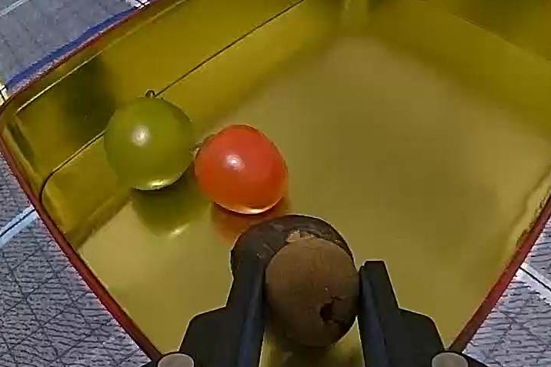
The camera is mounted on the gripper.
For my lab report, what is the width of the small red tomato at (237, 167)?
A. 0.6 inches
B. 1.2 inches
B.
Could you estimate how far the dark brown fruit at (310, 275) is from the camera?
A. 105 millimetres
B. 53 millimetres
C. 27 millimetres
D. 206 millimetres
A.
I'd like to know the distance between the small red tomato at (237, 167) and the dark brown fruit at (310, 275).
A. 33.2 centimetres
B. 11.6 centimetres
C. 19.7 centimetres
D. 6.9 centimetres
D.
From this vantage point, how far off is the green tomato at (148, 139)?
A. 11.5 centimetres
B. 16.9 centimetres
B.
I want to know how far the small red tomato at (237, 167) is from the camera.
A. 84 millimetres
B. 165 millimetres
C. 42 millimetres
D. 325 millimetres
B.
